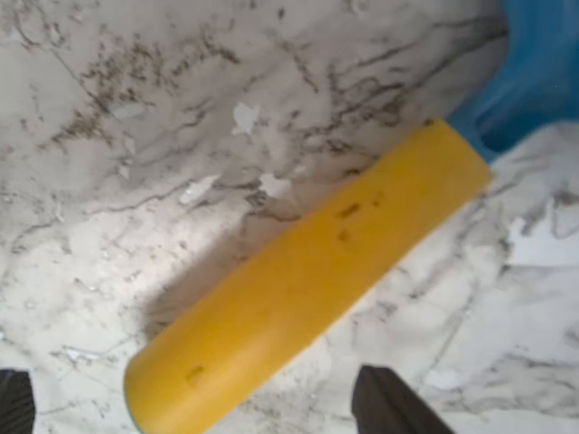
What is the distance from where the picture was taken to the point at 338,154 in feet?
0.39

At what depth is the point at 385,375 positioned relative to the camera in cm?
10.2

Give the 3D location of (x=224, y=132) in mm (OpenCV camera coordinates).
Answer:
(-16, -20, 114)

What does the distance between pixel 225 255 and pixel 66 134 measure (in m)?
0.05

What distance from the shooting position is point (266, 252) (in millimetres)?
115

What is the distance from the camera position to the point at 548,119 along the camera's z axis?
113mm

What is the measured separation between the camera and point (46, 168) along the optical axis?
0.11 metres

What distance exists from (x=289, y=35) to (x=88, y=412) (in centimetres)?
12.5

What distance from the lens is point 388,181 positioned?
10.9 cm

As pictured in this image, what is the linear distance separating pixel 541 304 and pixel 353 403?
0.199ft

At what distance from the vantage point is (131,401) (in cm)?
11.7

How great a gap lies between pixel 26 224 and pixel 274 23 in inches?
3.32

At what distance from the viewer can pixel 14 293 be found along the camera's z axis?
5.08 inches

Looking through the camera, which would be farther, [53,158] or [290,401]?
[290,401]

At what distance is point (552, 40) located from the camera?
0.344 ft

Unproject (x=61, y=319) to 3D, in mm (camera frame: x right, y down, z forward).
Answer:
(-68, 29, 134)

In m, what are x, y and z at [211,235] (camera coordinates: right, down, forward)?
(-0.021, 0.004, 0.126)

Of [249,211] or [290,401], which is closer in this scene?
[249,211]

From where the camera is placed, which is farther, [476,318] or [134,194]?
[476,318]

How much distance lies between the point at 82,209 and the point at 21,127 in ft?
0.09

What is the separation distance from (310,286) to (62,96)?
0.240 ft
